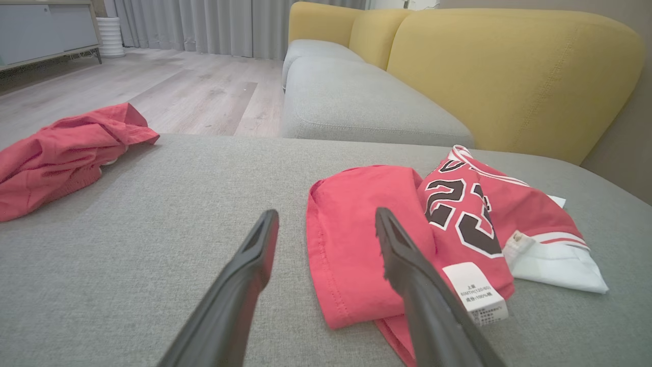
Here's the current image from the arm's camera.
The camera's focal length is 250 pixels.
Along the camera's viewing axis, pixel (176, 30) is 3.10 m out.
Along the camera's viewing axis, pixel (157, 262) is 0.21 m out.
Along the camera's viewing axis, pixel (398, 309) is 0.18 m out.
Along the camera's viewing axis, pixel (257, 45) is 3.31 m out.
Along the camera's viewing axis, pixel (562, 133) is 0.65 m out.
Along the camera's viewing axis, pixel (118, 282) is 0.19 m out.
